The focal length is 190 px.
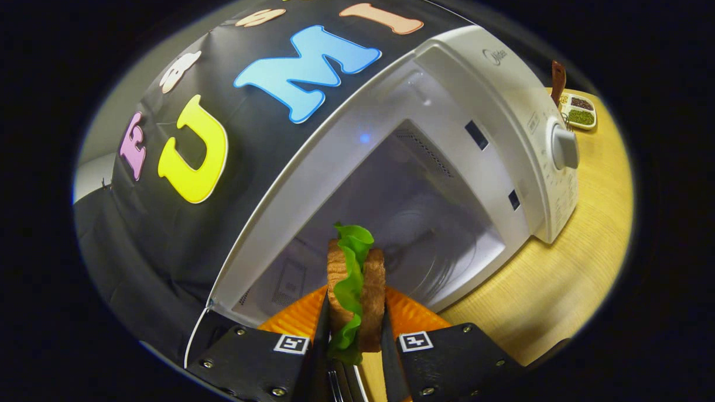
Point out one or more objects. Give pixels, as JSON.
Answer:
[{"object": "wooden table", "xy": [561, 274]}, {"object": "brown-handled utensil", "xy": [557, 79]}, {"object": "white microwave", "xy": [503, 104]}, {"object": "timer dial", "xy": [564, 146]}]

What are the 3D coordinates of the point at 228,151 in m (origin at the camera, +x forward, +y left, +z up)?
(0.384, 0.327, 0.149)

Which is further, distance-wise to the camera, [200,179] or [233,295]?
[200,179]

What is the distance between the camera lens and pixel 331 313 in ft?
0.321

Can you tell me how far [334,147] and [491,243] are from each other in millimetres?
186

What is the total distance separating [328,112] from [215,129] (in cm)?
30.7

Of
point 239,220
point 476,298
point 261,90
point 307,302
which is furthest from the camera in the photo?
point 239,220

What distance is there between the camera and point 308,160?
85 mm

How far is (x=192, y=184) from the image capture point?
1.268 ft

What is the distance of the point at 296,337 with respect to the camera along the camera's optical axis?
0.193 ft

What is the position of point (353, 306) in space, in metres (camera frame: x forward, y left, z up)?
(0.096, 0.002, -0.072)

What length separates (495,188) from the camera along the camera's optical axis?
0.374 ft

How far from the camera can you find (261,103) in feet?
1.188

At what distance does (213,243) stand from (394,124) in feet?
2.044

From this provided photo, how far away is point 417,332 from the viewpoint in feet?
0.225

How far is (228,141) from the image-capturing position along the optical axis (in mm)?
377

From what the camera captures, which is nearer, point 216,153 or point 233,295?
point 233,295
